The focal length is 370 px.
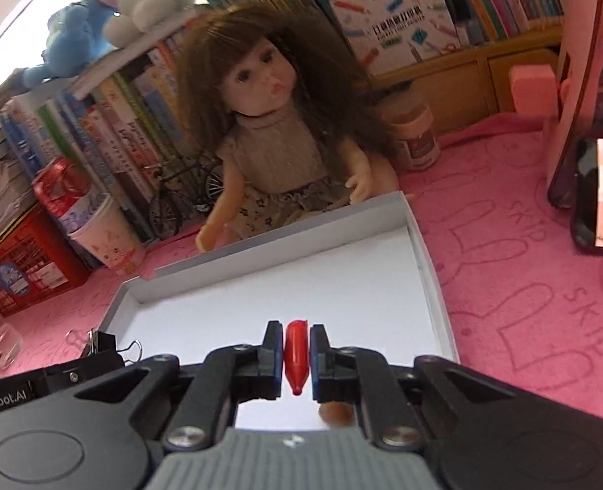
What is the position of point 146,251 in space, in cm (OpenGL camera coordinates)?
(-22.0, -0.9, -48.9)

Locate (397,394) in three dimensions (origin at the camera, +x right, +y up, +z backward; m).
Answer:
(0.020, -0.031, -0.071)

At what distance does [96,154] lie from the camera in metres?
0.446

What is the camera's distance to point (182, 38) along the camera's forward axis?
36.4cm

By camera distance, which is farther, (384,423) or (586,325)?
(586,325)

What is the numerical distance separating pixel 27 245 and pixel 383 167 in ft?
1.812

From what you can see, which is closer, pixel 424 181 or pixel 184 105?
pixel 184 105

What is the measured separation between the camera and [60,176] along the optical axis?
0.373m

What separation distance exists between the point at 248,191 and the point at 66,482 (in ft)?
1.179

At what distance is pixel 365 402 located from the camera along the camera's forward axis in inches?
2.75

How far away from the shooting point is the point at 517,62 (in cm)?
31.4

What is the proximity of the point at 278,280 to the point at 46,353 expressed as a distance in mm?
359

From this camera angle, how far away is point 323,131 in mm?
320

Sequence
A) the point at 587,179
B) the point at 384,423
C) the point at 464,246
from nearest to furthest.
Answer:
1. the point at 384,423
2. the point at 587,179
3. the point at 464,246

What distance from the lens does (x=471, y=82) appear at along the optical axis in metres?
0.341

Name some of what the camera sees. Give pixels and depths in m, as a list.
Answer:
- brown nut [337, 415]: 0.185 m

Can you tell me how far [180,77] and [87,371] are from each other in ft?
0.796

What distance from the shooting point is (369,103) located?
32.5 cm
